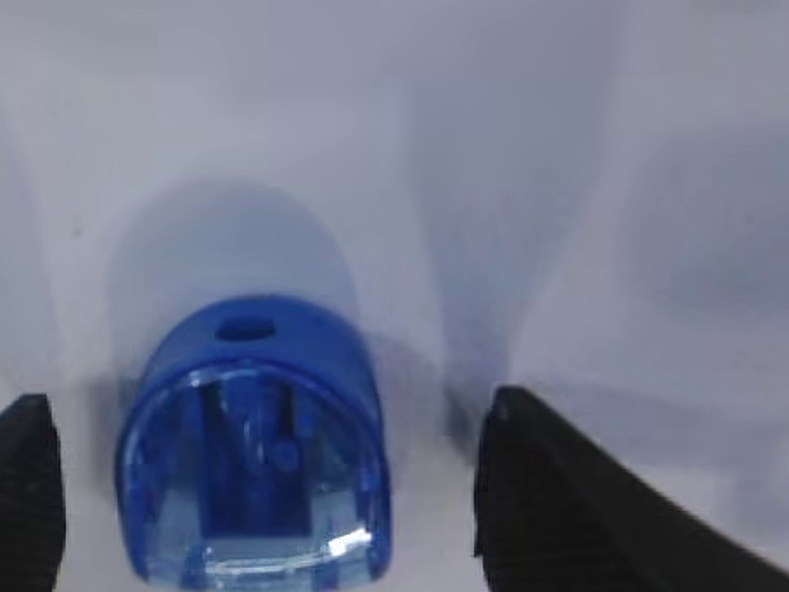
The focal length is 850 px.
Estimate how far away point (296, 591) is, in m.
0.116
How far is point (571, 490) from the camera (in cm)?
8.9
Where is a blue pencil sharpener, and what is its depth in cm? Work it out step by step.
Position in the image: (251, 464)
Edges: (116, 452), (381, 440)
Apparent size = √((381 - 116)² + (452 - 440)²) = 265 px
Actual size ≈ 3.4 cm
Distance = focal length · actual size / apparent size = 850 · 3.4 / 265 = 10.9 cm
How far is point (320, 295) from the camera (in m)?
0.119
